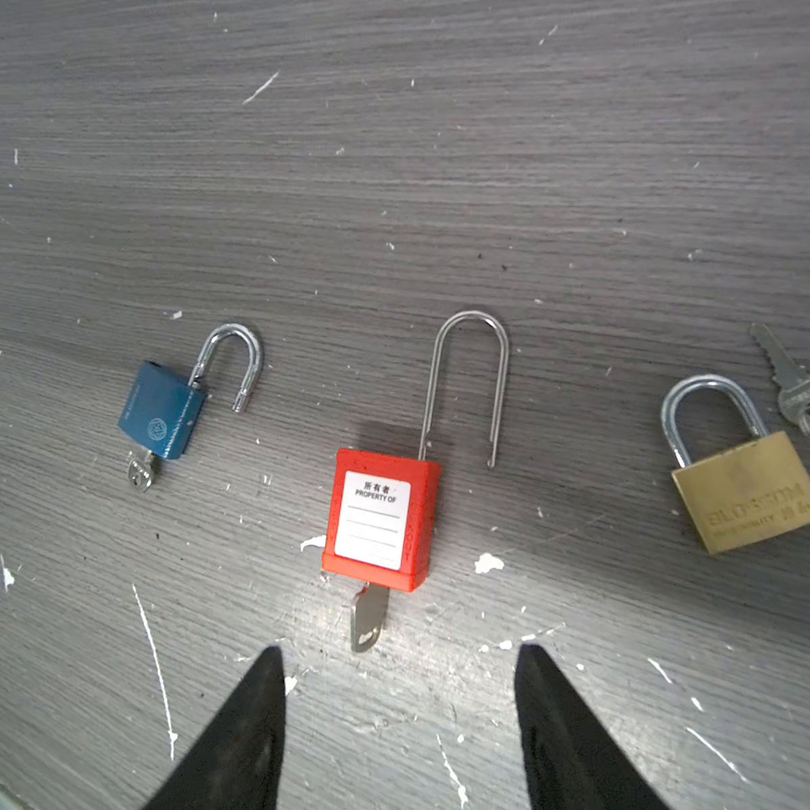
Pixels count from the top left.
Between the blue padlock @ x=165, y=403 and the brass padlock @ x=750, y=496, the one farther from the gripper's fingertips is the blue padlock.
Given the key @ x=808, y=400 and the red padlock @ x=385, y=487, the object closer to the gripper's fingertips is the red padlock.
